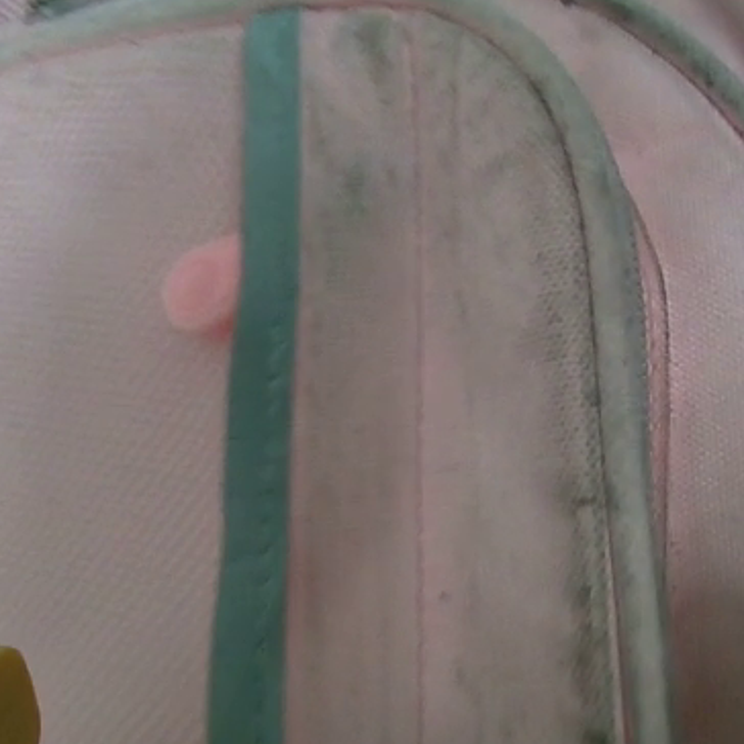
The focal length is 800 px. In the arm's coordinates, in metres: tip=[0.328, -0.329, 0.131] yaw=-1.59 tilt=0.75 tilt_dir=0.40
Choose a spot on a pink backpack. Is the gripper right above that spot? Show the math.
Pink backpack: at (422, 340)
Going straight down, the gripper lands at: (463, 672)
Gap right in the picture ≈ -0.005 m
Gap up in the picture ≈ 0.045 m
Picture right, in the arm's axes = (cos(yaw), sin(yaw)) = (cos(-1.59), sin(-1.59)) = (-0.019, -1.000)
Picture up, in the arm's axes = (-sin(yaw), cos(yaw)) = (1.000, -0.019)
Move = gap right · picture right + gap up · picture up = -0.005 · (-0.019, -1.000) + 0.045 · (1.000, -0.019) = (0.045, 0.004) m
Target = tip + move = (0.328, -0.329) + (0.045, 0.004) = (0.373, -0.325) m
Distance to move = √(0.045² + 0.004²) = 0.045 m
Lined up (within 0.02 m)? 0.045 ≥ 0.02, so no
